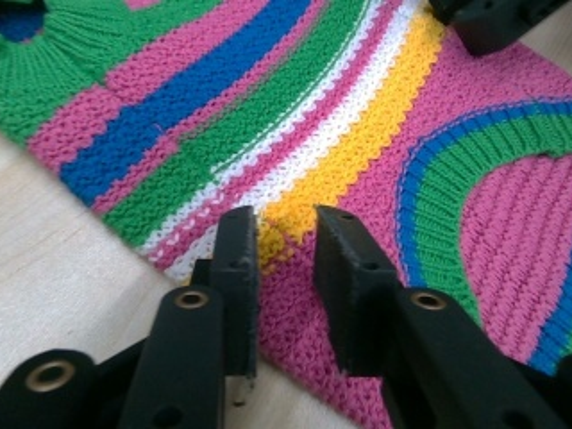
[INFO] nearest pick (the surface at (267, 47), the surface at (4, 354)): surface at (4, 354)
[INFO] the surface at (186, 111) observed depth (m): 0.125
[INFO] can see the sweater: Yes.
